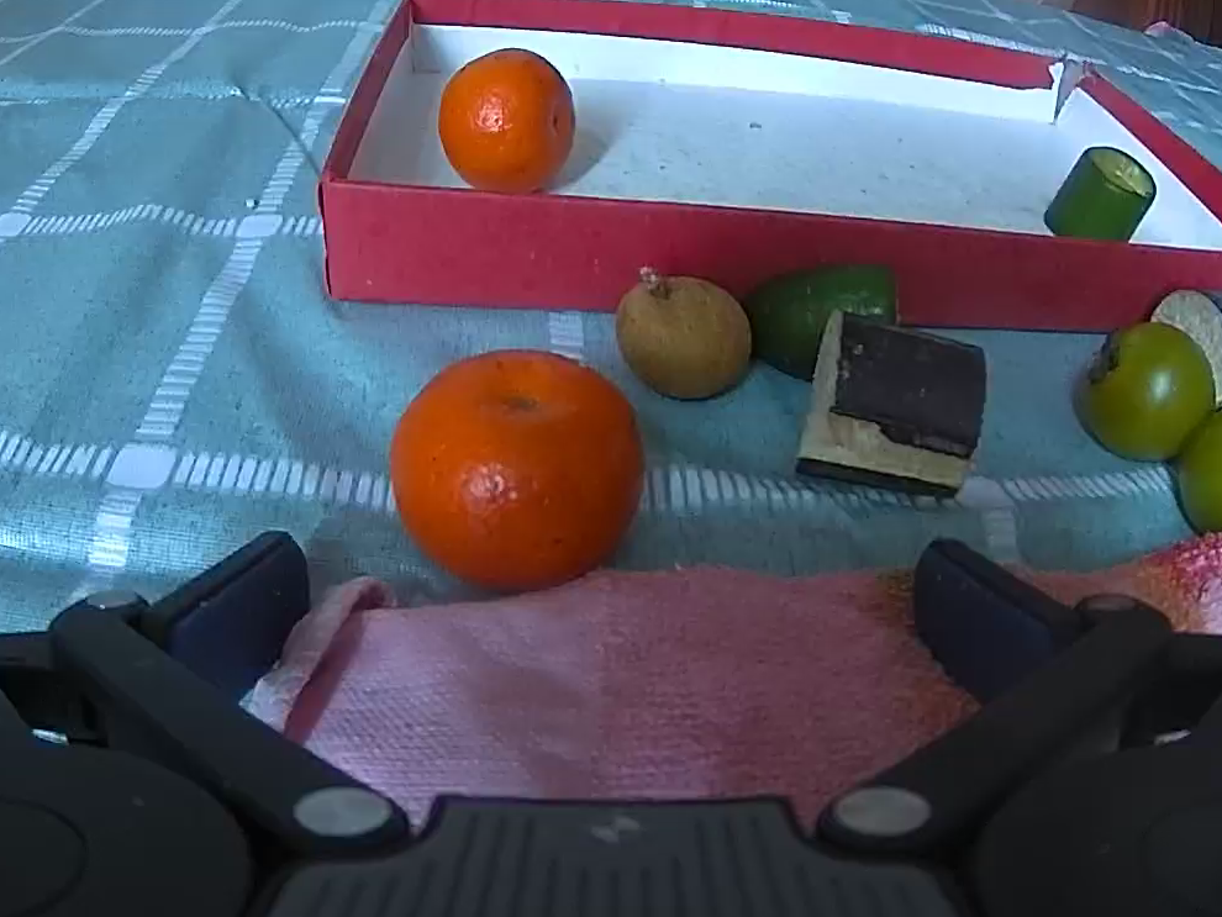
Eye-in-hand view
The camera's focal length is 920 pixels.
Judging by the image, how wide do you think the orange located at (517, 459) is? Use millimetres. Approximately 43 millimetres.
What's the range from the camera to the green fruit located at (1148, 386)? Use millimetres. Looks like 195 millimetres.
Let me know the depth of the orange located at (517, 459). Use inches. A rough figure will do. The orange located at (517, 459) sits about 6 inches away.
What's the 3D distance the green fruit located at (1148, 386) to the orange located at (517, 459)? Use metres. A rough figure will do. 0.15 metres
